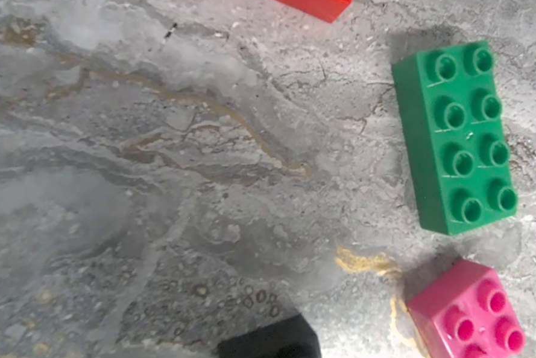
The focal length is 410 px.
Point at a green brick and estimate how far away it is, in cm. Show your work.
Pixel: (445, 79)
Opposite edges: (408, 148), (503, 131)
Apparent size = √((503 - 408)² + (148 - 131)²) = 97 px
True size ≈ 3.6 cm
Depth = focal length × true size / apparent size = 410 × 3.6 / 97 = 15.2 cm
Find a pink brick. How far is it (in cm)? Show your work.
Pixel: (461, 314)
Opposite edges: (426, 345), (509, 303)
Apparent size = √((509 - 426)² + (345 - 303)²) = 93 px
True size ≈ 3.4 cm
Depth = focal length × true size / apparent size = 410 × 3.4 / 93 = 15.0 cm
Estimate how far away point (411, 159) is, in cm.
16.1
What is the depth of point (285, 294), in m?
0.15
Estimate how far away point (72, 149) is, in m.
0.13
